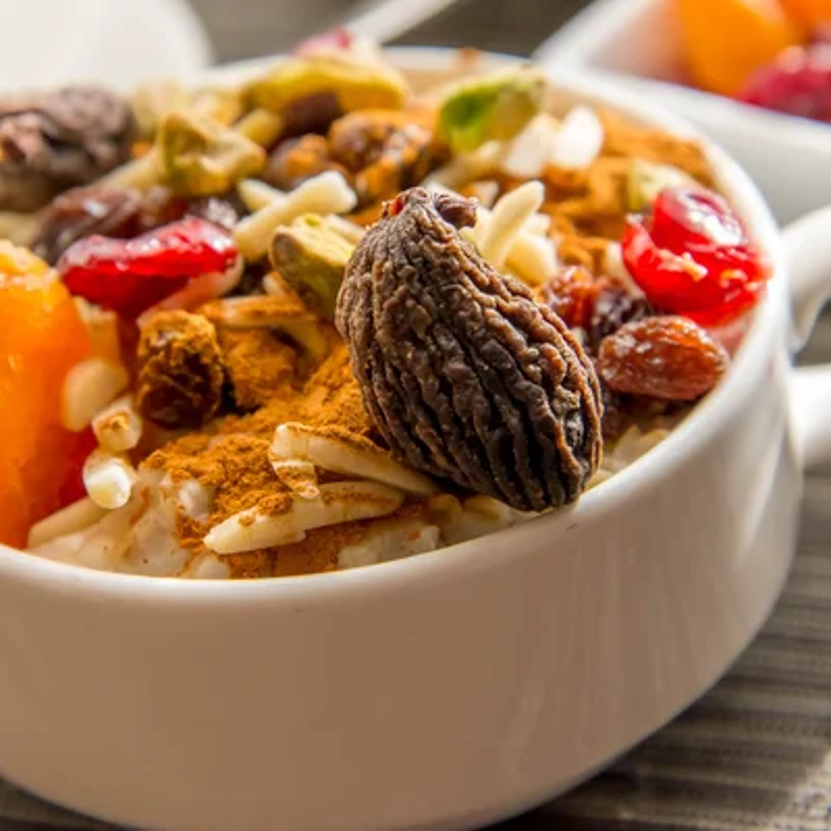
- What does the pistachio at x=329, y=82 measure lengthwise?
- 0.020 m
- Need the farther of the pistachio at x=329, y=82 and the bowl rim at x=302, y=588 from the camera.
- The pistachio
